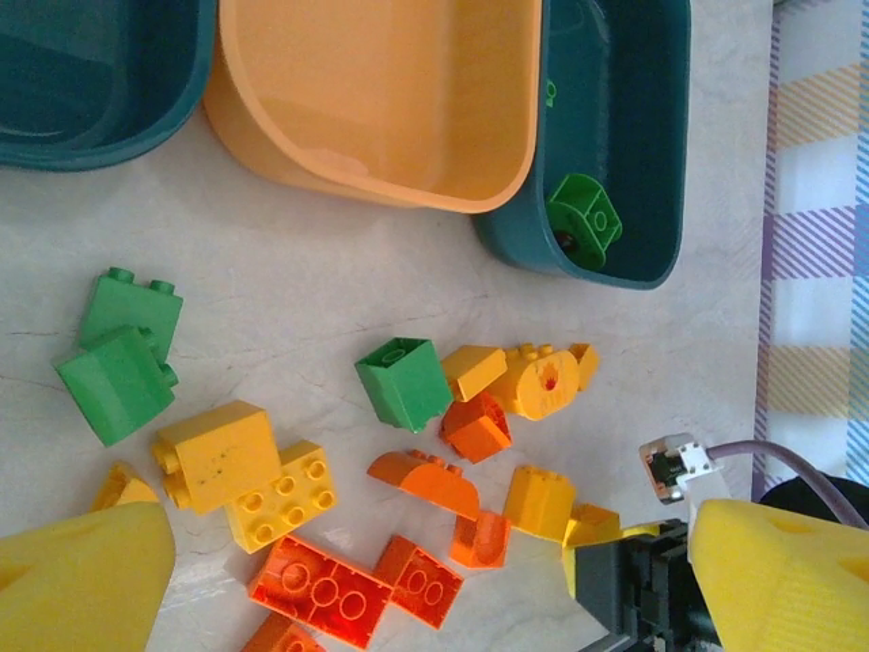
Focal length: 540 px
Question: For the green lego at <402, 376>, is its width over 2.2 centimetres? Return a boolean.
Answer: true

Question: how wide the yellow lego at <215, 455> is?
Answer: approximately 4.6 centimetres

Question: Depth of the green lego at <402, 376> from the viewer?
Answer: approximately 27.2 centimetres

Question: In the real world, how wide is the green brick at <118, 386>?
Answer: approximately 3.0 centimetres

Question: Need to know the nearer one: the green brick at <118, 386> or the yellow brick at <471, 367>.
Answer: the green brick

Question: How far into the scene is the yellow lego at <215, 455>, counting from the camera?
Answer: approximately 21.5 centimetres

